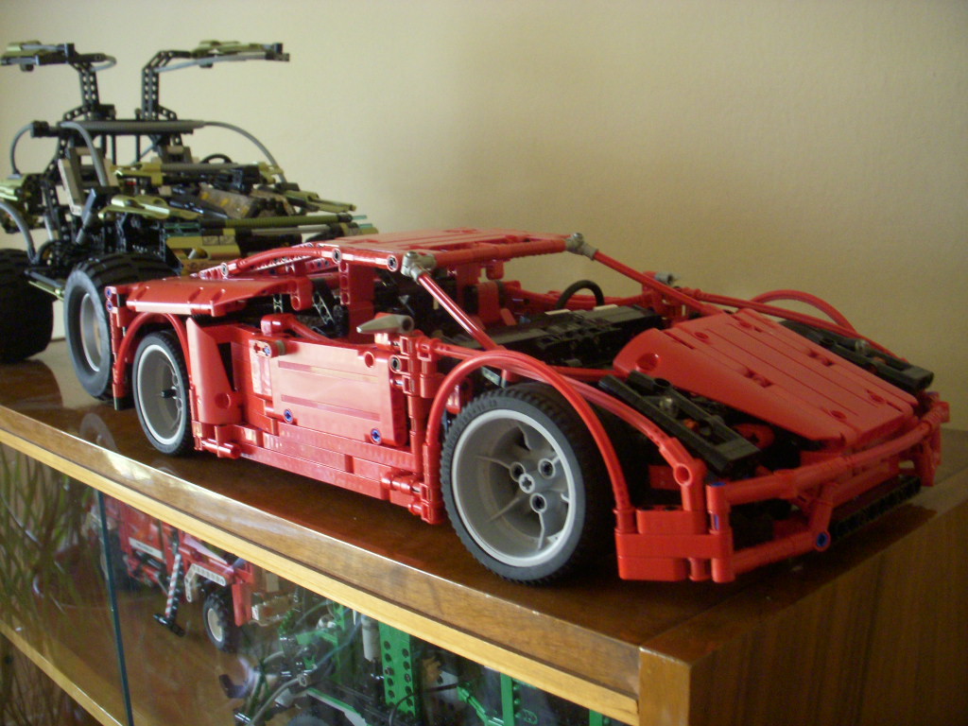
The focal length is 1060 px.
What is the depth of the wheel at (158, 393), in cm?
60.6
